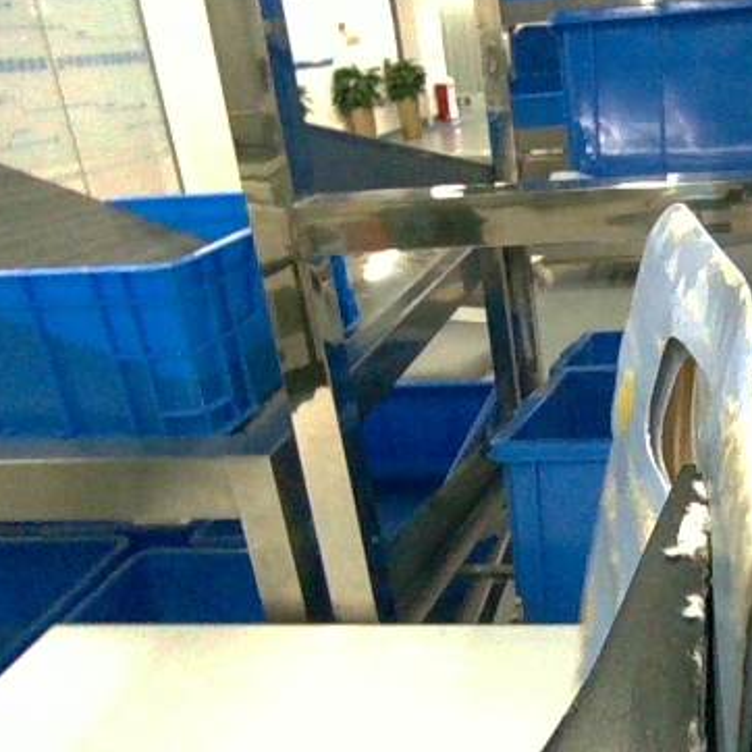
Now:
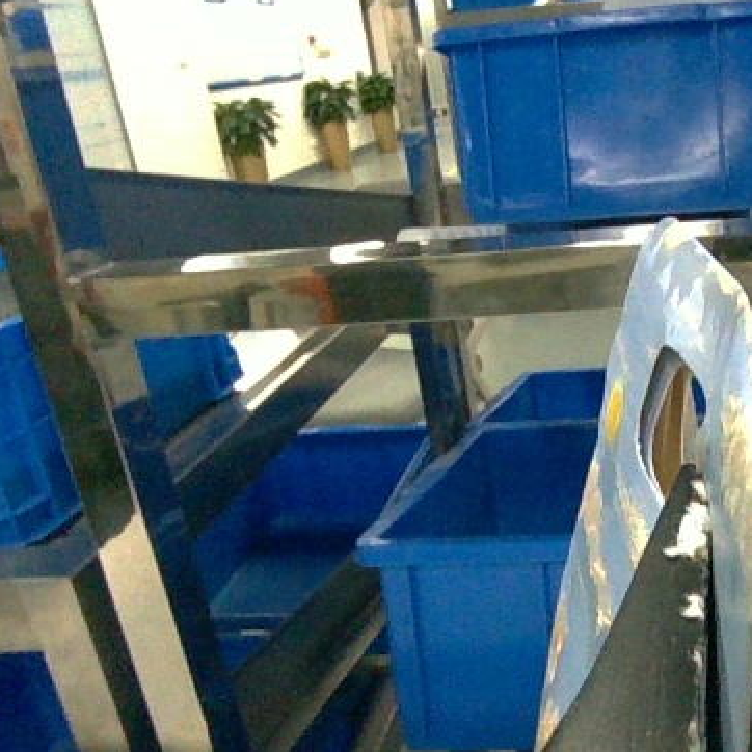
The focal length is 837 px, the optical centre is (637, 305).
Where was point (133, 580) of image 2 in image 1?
[322, 458]
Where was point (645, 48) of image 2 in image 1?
[734, 30]
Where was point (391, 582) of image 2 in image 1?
[516, 474]
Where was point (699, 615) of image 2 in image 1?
on the gripper
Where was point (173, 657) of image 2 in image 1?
[349, 525]
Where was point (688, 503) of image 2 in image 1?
on the gripper
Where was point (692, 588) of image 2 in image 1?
on the gripper
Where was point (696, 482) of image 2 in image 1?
on the gripper
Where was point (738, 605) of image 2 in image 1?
on the gripper
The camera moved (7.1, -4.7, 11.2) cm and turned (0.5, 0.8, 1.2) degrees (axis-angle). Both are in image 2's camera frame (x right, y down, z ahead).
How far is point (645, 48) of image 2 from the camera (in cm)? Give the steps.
Same point in image 1: (734, 30)
Lens distortion: small
Without the rotation = (734, 30) rotated by (-0.5, -0.8, -1.2) degrees = (716, 37)
Parallax in x = 716 − 645 = 71 px
Pixels from centre = 716 − 637 = 79 px
Depth = (focal length × move right − pixels from centre × move ahead) ÷ parallax = (837 × 7.1 − 79 × 11.2) ÷ 71 = (5942.7 − 884.8) ÷ 71 = 5057.9 ÷ 71 = 71.2 cm
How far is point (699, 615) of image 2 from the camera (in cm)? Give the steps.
Same point in image 1: it moves with the camera, so can't triangulate
Depth ≈ 7.1 cm
